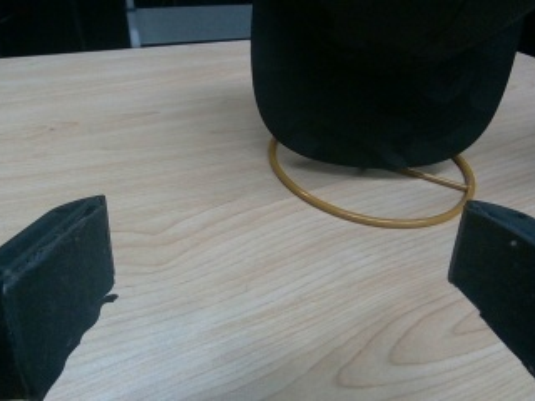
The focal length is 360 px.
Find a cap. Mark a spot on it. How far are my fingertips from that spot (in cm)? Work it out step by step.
Where the fingertips would meet: at (278, 224), depth ≈ 11.4 cm
Cap: at (387, 82), depth ≈ 23.6 cm
Ahead = object depth − fingertip depth = 23.6 − 11.4 = 12.2 cm
Right of the fingertips ≈ 8.1 cm
Down from the fingertips ≈ -8.5 cm
Total distance = √(ahead² + right² + down²) = √(12.2² + 8.1² + (-8.5)²) = 16.9 cm
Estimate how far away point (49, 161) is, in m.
0.28
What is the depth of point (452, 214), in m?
0.24
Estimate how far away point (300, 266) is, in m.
0.21
